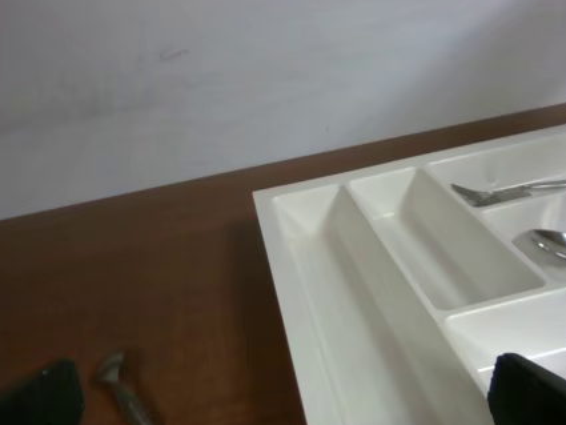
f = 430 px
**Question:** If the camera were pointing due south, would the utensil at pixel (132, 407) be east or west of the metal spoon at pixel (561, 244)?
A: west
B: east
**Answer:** B

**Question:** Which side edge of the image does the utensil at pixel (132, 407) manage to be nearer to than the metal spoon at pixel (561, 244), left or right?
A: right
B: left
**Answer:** B

